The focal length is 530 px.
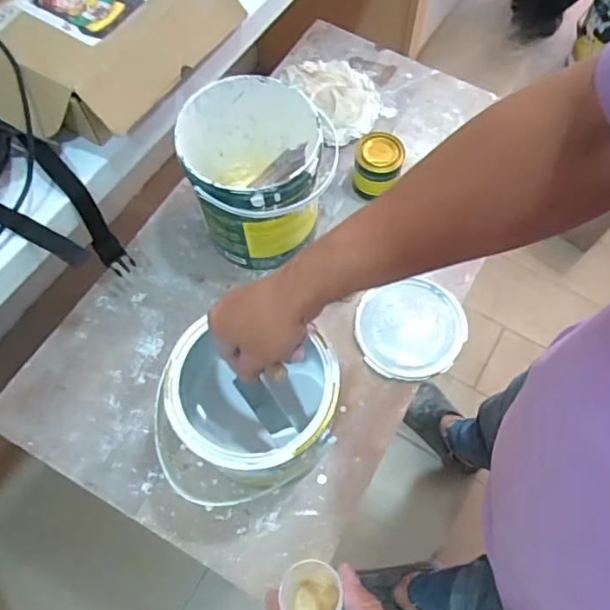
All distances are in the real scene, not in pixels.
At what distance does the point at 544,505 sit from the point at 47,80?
0.639 metres

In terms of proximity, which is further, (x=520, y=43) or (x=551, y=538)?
(x=520, y=43)

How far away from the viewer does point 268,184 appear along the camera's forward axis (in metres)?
0.600

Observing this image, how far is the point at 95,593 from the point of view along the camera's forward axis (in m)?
1.181

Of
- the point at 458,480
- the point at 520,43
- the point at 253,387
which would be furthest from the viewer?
the point at 520,43

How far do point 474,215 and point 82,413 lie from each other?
570mm

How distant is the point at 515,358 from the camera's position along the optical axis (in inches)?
56.63

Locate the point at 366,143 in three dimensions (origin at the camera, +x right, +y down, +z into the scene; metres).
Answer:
(0.088, -0.228, 0.754)

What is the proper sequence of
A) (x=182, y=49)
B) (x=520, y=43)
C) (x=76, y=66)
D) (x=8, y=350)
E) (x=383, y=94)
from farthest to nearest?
(x=520, y=43)
(x=8, y=350)
(x=383, y=94)
(x=182, y=49)
(x=76, y=66)

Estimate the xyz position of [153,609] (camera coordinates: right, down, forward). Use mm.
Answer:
(-332, 672, 1187)

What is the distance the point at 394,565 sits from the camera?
117.7cm

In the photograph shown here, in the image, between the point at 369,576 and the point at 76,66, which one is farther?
the point at 369,576

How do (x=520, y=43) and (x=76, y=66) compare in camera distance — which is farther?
(x=520, y=43)

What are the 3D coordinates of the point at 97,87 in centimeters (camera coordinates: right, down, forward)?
(-23.0, -24.3, 61.3)

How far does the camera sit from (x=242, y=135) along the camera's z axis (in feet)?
2.503

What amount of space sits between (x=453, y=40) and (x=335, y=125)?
1227 mm

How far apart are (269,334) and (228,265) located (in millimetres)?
363

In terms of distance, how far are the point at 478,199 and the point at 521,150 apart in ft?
0.133

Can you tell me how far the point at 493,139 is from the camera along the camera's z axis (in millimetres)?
338

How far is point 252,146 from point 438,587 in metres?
0.870

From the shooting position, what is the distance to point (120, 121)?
2.043ft

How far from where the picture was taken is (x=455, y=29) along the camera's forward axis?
181.2 centimetres

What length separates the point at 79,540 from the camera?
4.046 feet
